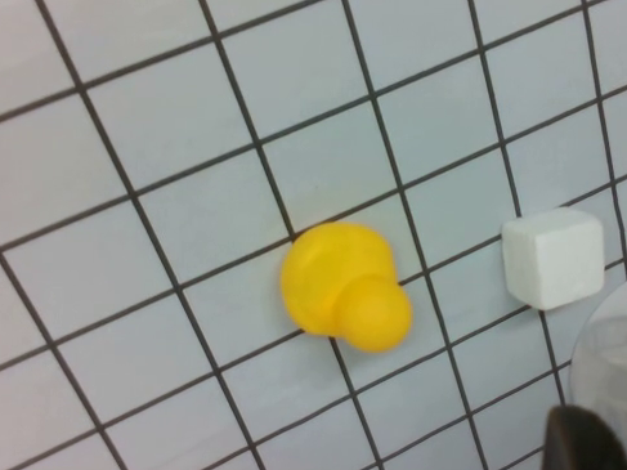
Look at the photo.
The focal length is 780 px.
From where this photo was taken, how far away is the yellow duck seen at (x=343, y=292)? Report lengths in millimetres.

358 millimetres

From where this photo was taken, how far away is the white cube seen at (x=551, y=249)? Report lengths in millimetres.

406 millimetres

Width of the yellow duck seen at (x=343, y=292) please. Report lengths in millimetres.

64 millimetres

